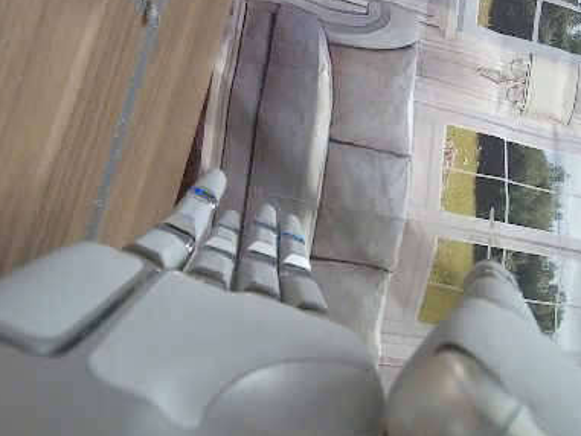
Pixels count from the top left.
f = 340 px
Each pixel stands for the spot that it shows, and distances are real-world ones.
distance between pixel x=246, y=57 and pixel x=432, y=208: 40 centimetres
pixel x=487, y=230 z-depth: 58 centimetres
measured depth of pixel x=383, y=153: 57 centimetres
